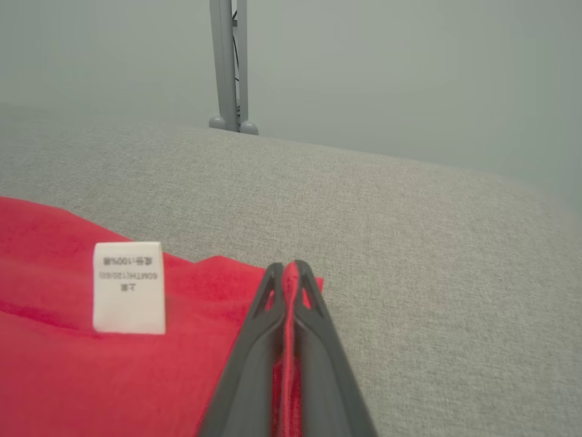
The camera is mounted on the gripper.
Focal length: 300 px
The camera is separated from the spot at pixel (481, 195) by 0.30 metres.
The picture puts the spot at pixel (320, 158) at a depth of 0.32 metres.
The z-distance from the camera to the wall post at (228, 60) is 0.59 metres.
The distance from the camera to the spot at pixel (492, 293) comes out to 0.20 metres.
